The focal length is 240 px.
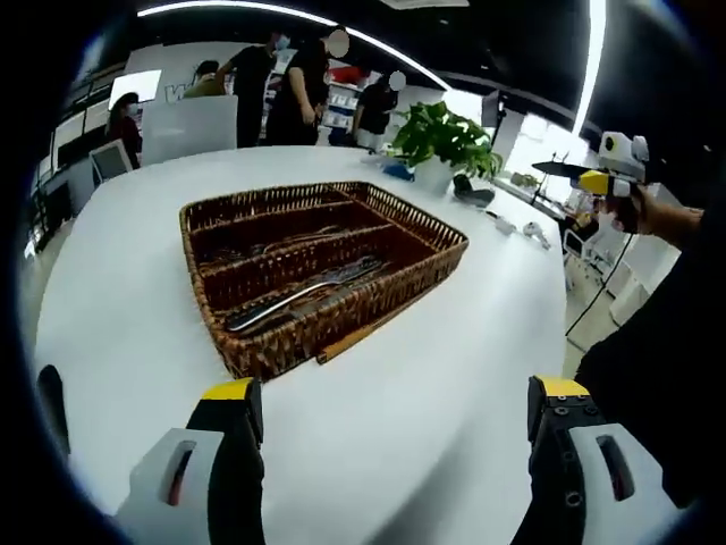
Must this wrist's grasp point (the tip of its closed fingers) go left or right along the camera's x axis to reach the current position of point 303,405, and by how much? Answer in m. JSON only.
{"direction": "left", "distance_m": 0.059}

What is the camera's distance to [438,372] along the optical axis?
0.21 metres

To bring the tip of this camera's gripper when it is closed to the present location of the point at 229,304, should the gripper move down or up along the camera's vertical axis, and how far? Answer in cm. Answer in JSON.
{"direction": "up", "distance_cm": 2.7}

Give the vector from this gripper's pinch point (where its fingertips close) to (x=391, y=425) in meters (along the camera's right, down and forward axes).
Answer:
(0.006, 0.059, 0.034)

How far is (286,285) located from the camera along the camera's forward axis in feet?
0.77

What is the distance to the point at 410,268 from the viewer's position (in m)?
0.24

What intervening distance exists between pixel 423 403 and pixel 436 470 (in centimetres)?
6.0

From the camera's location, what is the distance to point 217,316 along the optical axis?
0.18 meters

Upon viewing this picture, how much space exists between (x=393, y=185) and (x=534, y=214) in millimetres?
1120

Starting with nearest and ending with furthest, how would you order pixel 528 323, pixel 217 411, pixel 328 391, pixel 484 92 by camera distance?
pixel 217 411 → pixel 328 391 → pixel 528 323 → pixel 484 92

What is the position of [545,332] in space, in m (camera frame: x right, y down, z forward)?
(0.244, 0.080, 0.307)

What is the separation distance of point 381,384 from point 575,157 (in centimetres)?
554.8

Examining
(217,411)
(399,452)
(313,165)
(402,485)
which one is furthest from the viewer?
(313,165)

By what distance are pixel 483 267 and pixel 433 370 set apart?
26.6 cm

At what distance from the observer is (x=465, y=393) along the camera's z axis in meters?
0.20

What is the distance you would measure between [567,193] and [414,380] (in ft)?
17.27

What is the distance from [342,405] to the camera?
0.527 ft

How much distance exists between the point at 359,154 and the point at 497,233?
30.13 inches

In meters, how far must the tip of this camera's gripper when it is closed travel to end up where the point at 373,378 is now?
0.07

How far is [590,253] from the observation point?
202.0cm

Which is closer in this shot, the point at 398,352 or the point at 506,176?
the point at 398,352

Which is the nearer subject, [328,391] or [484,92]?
[328,391]

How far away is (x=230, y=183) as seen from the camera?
436mm

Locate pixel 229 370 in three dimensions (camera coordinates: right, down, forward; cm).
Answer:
(-11.6, 6.7, 14.0)

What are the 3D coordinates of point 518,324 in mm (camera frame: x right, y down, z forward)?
(190, 64, 305)

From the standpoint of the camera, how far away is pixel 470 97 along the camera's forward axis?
3933mm

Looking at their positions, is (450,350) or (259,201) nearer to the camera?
(450,350)
